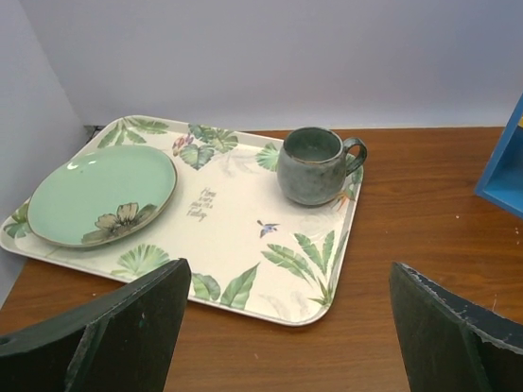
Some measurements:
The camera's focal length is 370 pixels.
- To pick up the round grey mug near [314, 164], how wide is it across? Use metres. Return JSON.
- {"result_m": 0.09}
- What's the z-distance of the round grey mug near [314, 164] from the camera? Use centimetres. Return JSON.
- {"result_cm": 46}
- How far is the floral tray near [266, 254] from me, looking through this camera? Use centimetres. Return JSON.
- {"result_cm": 47}
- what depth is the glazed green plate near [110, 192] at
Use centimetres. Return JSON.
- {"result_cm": 53}
